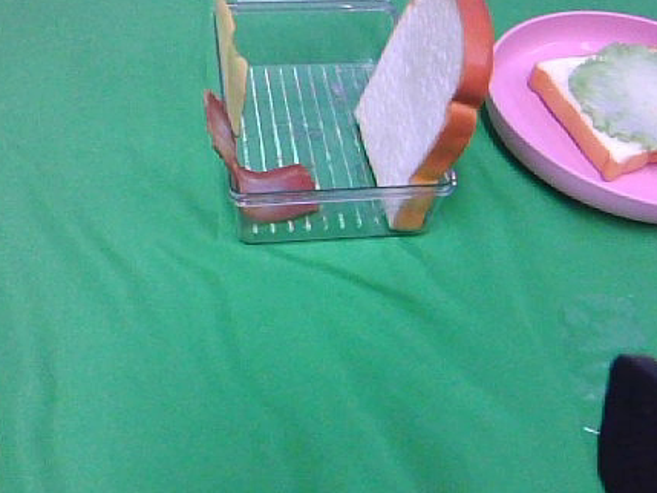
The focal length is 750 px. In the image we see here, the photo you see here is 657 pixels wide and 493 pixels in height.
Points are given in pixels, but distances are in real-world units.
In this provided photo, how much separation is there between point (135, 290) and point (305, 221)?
4.29 inches

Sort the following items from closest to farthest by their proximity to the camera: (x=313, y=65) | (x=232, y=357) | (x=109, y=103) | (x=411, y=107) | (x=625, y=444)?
(x=625, y=444), (x=232, y=357), (x=411, y=107), (x=109, y=103), (x=313, y=65)

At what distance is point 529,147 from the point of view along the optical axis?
19.91 inches

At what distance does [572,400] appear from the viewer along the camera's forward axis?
0.417 meters

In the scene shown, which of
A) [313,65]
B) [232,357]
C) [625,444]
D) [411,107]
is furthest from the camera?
[313,65]

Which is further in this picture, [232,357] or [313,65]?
[313,65]

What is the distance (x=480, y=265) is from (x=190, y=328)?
180mm

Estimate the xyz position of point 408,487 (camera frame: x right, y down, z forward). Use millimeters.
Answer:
(38, 117, 378)

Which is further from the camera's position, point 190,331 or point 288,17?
point 288,17

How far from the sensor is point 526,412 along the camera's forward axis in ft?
1.345

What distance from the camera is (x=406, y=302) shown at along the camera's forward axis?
44.6 cm

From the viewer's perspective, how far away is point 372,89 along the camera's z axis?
0.508 m

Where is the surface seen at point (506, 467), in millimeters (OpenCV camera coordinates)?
(89, 110, 390)

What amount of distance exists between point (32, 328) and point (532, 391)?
10.73 inches

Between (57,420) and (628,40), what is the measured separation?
0.499 meters

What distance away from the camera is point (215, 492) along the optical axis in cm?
36.6

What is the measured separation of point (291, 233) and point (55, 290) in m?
0.141

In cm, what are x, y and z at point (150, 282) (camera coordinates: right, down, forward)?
(-10.3, 2.1, 43.6)

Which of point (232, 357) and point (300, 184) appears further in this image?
point (300, 184)

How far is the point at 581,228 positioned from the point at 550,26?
185 millimetres

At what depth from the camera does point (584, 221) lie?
1.644 ft

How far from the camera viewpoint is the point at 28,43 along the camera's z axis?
1.827ft

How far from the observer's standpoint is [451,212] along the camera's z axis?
0.494 m
